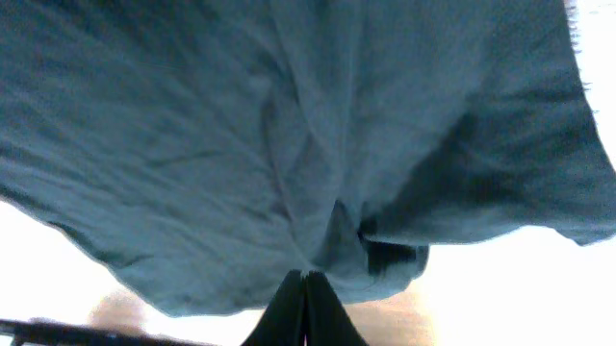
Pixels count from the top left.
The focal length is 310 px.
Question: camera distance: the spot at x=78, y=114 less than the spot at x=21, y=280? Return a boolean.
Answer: true

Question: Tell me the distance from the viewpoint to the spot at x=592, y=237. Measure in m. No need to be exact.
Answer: 0.17 m

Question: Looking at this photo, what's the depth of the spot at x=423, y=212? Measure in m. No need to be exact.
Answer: 0.18 m

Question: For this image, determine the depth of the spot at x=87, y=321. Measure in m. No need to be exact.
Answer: 0.41 m

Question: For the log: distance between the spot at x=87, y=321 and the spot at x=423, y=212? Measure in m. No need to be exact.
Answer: 0.46 m

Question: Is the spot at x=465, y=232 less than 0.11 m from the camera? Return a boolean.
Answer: false

